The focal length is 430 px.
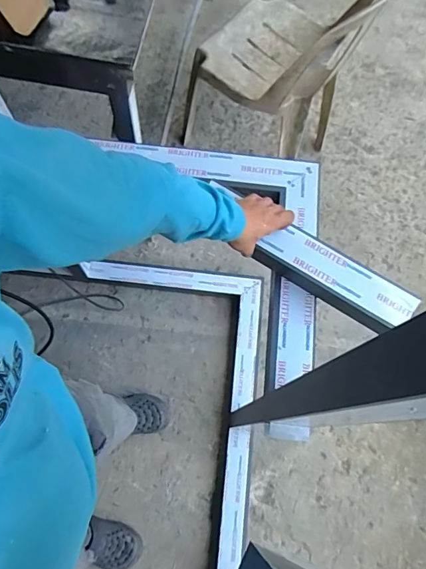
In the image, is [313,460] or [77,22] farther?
[313,460]

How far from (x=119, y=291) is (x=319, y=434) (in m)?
0.80

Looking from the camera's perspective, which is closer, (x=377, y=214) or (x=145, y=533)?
(x=145, y=533)

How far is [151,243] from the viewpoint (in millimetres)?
1524

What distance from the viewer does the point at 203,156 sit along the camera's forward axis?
848 mm

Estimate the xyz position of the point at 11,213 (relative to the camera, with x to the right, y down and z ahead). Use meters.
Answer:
(-0.132, -0.045, 0.275)

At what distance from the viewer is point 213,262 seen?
152.6cm

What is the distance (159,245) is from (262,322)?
45.6 centimetres

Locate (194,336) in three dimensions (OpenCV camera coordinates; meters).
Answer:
(-0.066, 0.176, 1.427)

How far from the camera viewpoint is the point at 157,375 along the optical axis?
1.38 m

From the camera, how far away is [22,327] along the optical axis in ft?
0.99

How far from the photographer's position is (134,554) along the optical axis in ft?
3.81

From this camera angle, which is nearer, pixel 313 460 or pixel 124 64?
pixel 124 64

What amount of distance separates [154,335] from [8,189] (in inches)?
46.94

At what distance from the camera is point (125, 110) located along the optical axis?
933 millimetres

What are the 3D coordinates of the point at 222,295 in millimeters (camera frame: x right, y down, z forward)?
(29, 42, 1455)

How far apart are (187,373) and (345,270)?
0.78m

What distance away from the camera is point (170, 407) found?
4.388ft

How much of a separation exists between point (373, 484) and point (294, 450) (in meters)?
0.26

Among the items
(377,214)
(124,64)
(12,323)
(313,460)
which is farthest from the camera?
(377,214)

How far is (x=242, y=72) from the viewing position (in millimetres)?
1345

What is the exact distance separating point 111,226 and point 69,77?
0.64 meters

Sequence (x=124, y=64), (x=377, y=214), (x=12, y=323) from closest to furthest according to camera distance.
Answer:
(x=12, y=323)
(x=124, y=64)
(x=377, y=214)
